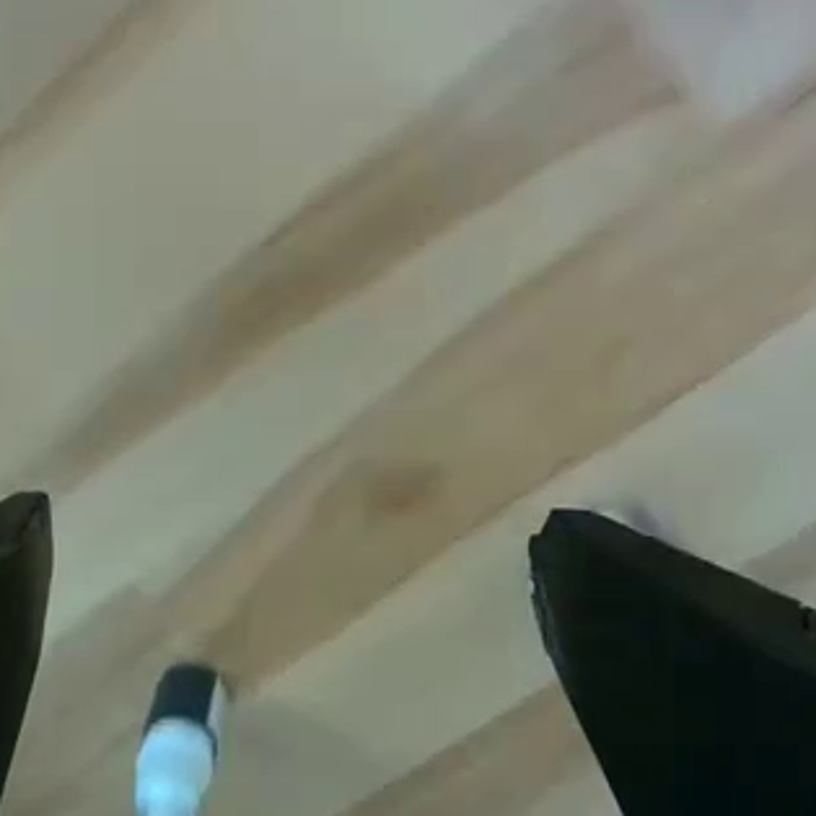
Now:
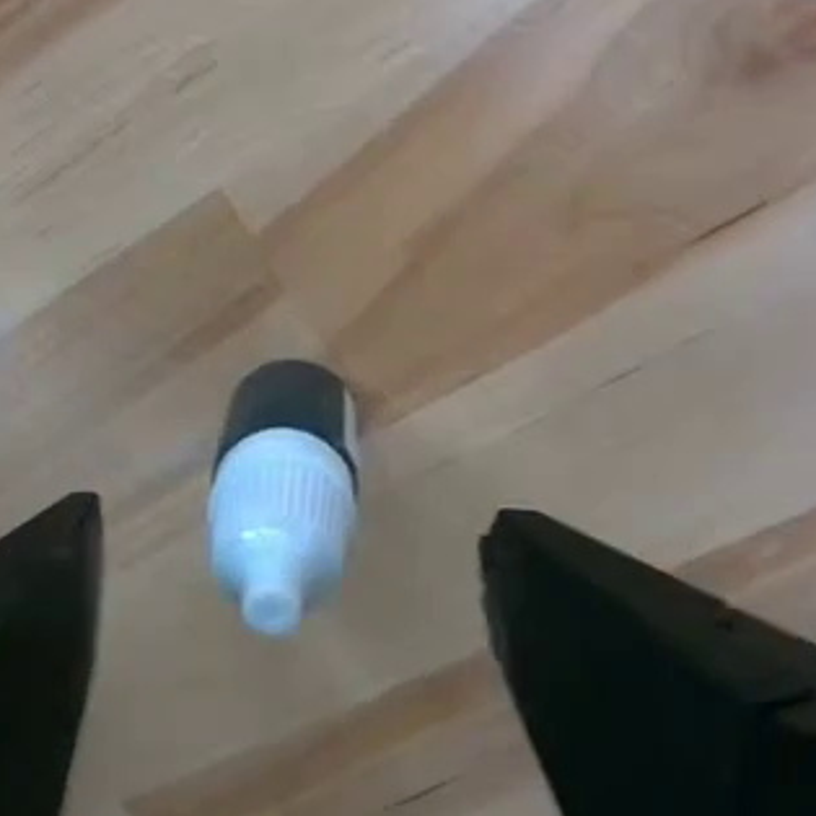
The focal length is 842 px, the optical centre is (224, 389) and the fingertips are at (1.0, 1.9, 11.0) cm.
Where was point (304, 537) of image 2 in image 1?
[179, 790]
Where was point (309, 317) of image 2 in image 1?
[192, 641]
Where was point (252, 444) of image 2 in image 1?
[158, 727]
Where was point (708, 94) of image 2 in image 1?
[374, 517]
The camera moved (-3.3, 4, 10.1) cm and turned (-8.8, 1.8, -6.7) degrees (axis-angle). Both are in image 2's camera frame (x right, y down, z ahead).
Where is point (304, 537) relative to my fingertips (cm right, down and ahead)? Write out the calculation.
In image 1: (179, 790)
Lens distortion: small
Without the rotation = (179, 790) rotated by (8.8, -1.8, 6.7) degrees = (119, 633)
Parallax in x = 119 - 304 = -185 px
Pixels from centre = 119 - 224 = -105 px
Depth = (focal length · move right - pixels from centre · move ahead) / parallax = (842 · (-3.3) - (-105) · 10.1) / (-185) = (-2778.6 - (-1060.5)) / (-185) = -1718.1 / (-185) = 9.3 cm
Right of the camera = (x - centre x) · depth / focal length = (304 - 224) · 9.3 / 842 = 0.9 cm
Down from the camera = (y - centre y) · depth / focal length = (537 - 389) · 9.3 / 842 = 1.6 cm
Offset = (right, down, depth) - fingertips = (0.9, 1.6, 9.3) - (1.0, 1.9, 11.0) = (-0.1, -0.3, -1.7) cm
If I closed now, would that point be between the fingertips? yes
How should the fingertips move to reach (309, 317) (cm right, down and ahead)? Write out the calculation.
In image 1: (192, 641)
Lens distortion: small
Without the rotation = (192, 641) rotated by (8.8, -1.8, 6.7) degrees = (146, 499)
Parallax in y = 499 - 317 = 182 px
Pixels from centre = 499 - 389 = 110 px
Depth = (focal length · move down - pixels from centre · move ahead) / parallax = (842 · 4 - 110 · 10.1) / 182 = (3368 - 1111) / 182 = 2257 / 182 = 12.4 cm
Right of the camera = (x - centre x) · depth / focal length = (309 - 224) · 12.4 / 842 = 1.3 cm
Down from the camera = (y - centre y) · depth / focal length = (317 - 389) · 12.4 / 842 = -1.1 cm
Offset = (right, down, depth) - fingertips = (1.3, -1.1, 12.4) - (1.0, 1.9, 11.0) = (0.3, -3.0, 1.4) cm
If I closed now, would that point be between the fingertips? no
